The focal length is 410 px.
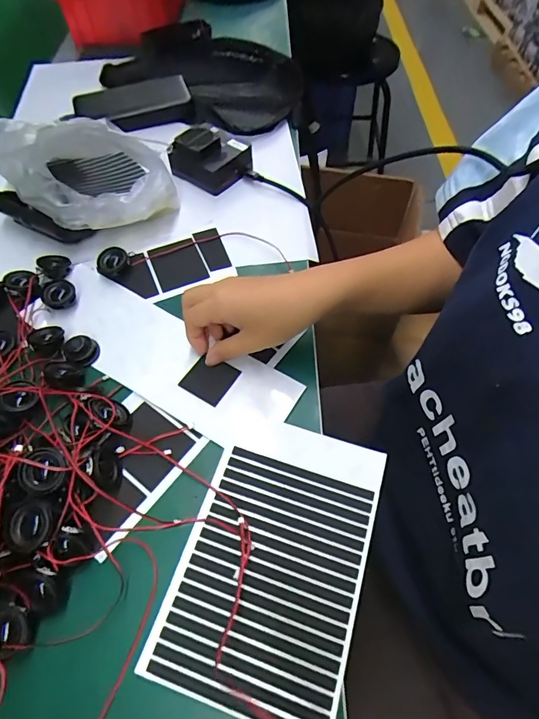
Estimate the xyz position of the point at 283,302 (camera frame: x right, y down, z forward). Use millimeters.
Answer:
(11, -43, 315)

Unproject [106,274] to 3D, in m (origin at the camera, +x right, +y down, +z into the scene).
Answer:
(-0.159, -0.083, 0.404)

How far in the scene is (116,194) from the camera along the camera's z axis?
40.7cm

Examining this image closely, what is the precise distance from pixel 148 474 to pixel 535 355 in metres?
0.269

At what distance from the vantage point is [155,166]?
41.7cm

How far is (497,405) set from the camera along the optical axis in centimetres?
24.0

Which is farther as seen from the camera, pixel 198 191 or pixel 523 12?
pixel 523 12

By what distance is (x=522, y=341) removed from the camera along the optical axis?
22.7 centimetres

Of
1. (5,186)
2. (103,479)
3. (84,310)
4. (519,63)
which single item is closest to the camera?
(103,479)

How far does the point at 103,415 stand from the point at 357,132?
169.6cm

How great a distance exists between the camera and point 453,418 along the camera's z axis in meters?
0.277

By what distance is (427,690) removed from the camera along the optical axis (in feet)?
1.298

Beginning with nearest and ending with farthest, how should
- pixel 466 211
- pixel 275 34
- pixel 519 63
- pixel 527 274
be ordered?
pixel 527 274
pixel 466 211
pixel 275 34
pixel 519 63

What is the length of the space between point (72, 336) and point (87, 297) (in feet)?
0.164

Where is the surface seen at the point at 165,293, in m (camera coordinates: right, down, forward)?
(-0.102, -0.065, 0.406)

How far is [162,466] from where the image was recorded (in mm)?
319

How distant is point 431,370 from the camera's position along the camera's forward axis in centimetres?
29.0

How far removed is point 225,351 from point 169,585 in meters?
0.176

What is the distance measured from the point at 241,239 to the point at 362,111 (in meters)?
1.464

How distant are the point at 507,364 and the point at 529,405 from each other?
0.081 feet

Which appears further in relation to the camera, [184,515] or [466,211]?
[466,211]

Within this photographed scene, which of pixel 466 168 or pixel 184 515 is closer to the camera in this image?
pixel 184 515

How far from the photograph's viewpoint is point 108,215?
410mm
